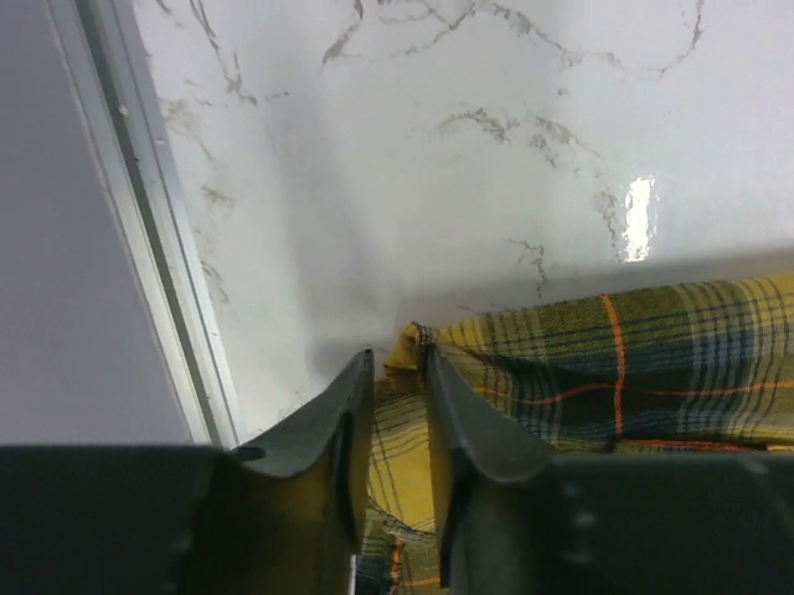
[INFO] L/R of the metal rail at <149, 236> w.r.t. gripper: Left.
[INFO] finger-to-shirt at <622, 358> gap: 2.7 in.
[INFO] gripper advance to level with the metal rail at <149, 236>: 2.5 in.
